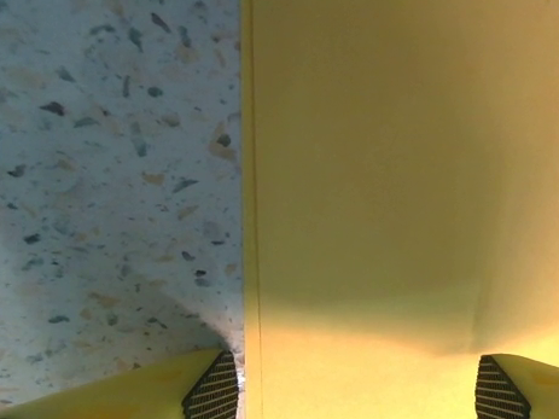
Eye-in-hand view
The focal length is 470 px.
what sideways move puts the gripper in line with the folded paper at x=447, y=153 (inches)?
0.6 in to the right.
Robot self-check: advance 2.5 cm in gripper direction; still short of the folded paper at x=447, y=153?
no
